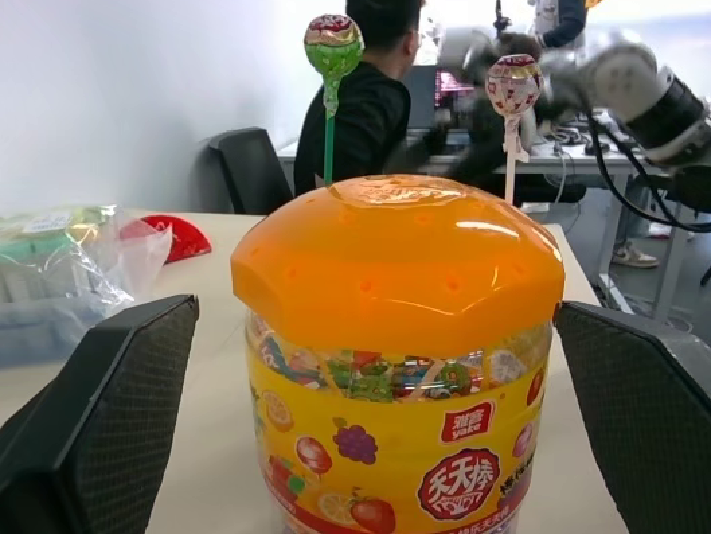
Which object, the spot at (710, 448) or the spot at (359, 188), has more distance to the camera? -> The spot at (359, 188).
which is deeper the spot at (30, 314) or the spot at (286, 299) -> The spot at (30, 314).
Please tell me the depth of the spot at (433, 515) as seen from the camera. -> ~17.5 cm.
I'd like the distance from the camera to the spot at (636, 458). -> ~7.4 cm.
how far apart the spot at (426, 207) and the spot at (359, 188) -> ~3.1 cm.
